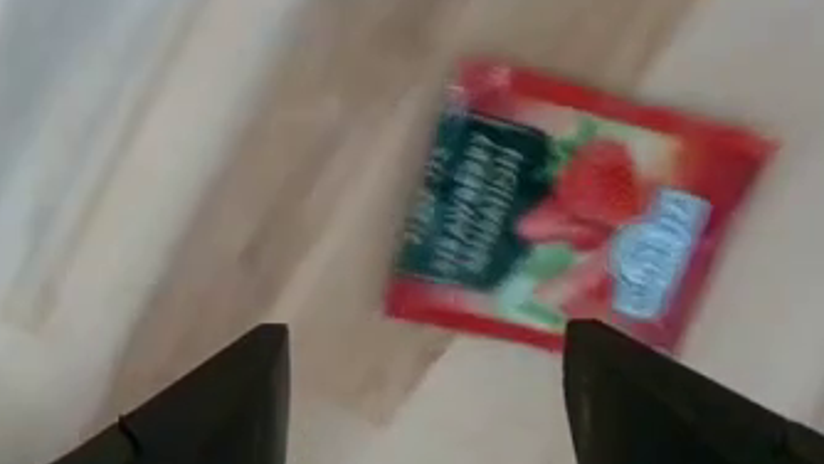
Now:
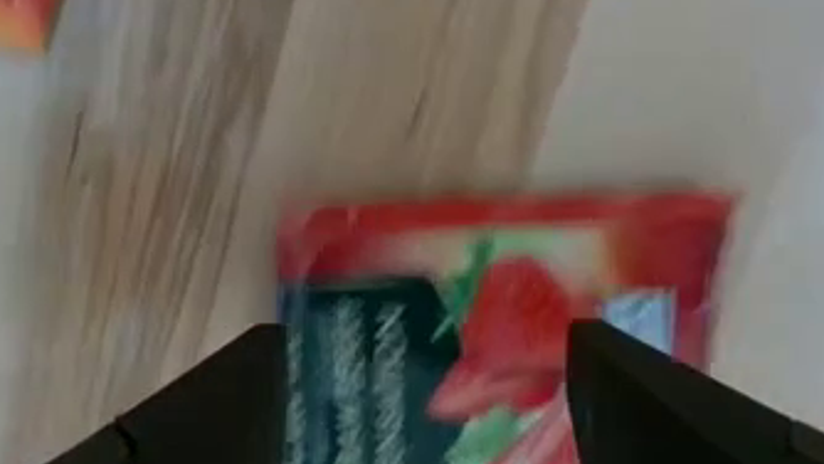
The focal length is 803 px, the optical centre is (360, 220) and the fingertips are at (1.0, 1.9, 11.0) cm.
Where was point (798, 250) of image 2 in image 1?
[812, 202]
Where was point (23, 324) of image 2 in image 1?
[264, 89]
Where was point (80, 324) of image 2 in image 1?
[302, 98]
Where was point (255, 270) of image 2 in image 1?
[431, 94]
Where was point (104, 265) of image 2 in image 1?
[333, 62]
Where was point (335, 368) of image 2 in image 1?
[463, 174]
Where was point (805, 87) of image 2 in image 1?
out of view
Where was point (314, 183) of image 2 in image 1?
[490, 46]
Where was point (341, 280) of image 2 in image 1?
[488, 116]
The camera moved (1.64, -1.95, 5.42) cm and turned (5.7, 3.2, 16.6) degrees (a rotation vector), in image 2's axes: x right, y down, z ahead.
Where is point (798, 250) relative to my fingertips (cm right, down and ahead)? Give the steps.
Match in image 1: (812, 202)
Lens distortion: small
Corrected for the turn = (812, 202) rotated by (-5.7, -3.2, -16.6) degrees = (741, 162)
Parallax in y = 162 - 250 = -88 px
Pixels from centre = 162 - 220 = -58 px
Depth = (focal length * move down - pixels from centre * move ahead) / parallax = (803 * (-1.95) - (-58) * 5.42) / (-88) = (-1565.85 - (-314.36)) / (-88) = -1251.49 / (-88) = 14.2 cm
Right of the camera = (x - centre x) * depth / focal length = (798 - 360) * 14.2 / 803 = 7.7 cm
Down from the camera = (y - centre y) * depth / focal length = (250 - 220) * 14.2 / 803 = 0.5 cm
From the fingertips = (right, down, depth) - fingertips = (7.7, 0.5, 14.2) - (1.0, 1.9, 11.0) = (6.7, -1.4, 3.2) cm
Would the fingertips close on that exact spot? no
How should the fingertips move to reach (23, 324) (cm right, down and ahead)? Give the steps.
Match in image 1: (264, 89)
Lens distortion: small
Corrected for the turn = (264, 89) rotated by (-5.7, -3.2, -16.6) degrees = (198, 207)
Parallax in x = 198 - 23 = 175 px
Pixels from centre = 198 - 360 = -162 px
Depth = (focal length * move right - pixels from centre * move ahead) / parallax = (803 * 1.64 - (-162) * 5.42) / 175 = (1316.92 - (-878.04)) / 175 = 2194.96 / 175 = 12.5 cm
Right of the camera = (x - centre x) * depth / focal length = (23 - 360) * 12.5 / 803 = -5.2 cm
Down from the camera = (y - centre y) * depth / focal length = (324 - 220) * 12.5 / 803 = 1.6 cm
From the fingertips = (right, down, depth) - fingertips = (-5.2, 1.6, 12.5) - (1.0, 1.9, 11.0) = (-6.2, -0.3, 1.5) cm
Would the fingertips close on that exact spot? no
